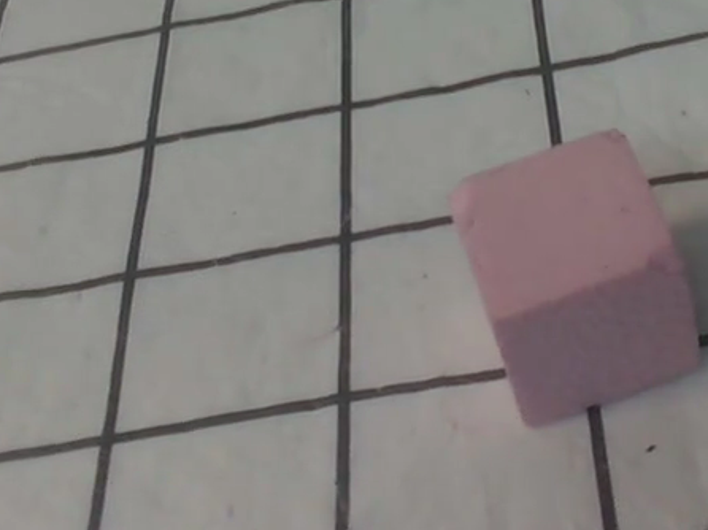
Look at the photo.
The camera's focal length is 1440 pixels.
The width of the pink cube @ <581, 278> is 34 millimeters.
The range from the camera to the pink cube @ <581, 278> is 245 millimeters.
